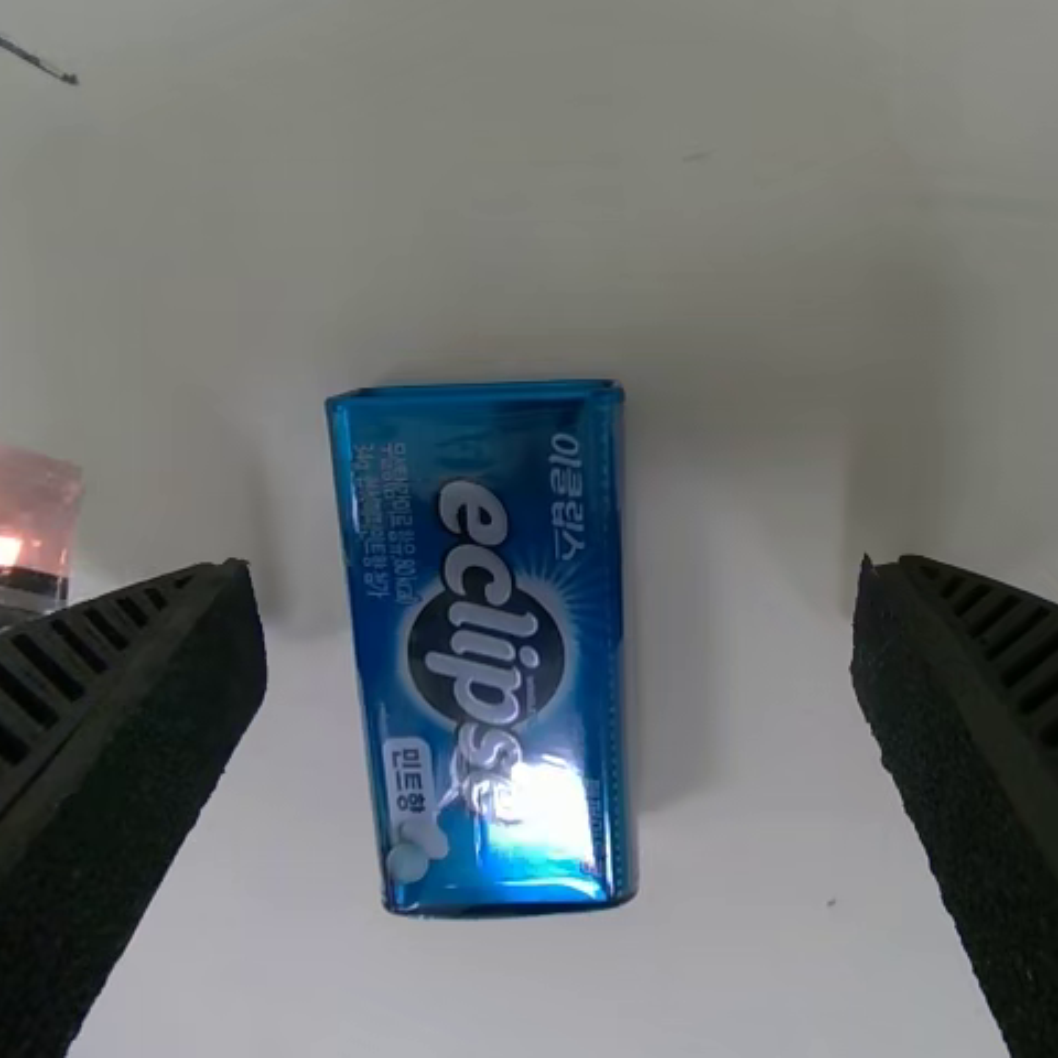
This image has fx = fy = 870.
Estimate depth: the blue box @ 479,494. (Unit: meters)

Roughly 0.113 m from the viewpoint.

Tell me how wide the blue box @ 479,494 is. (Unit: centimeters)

Around 3.6 cm across.

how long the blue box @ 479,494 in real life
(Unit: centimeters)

Roughly 7.6 cm at its longest.

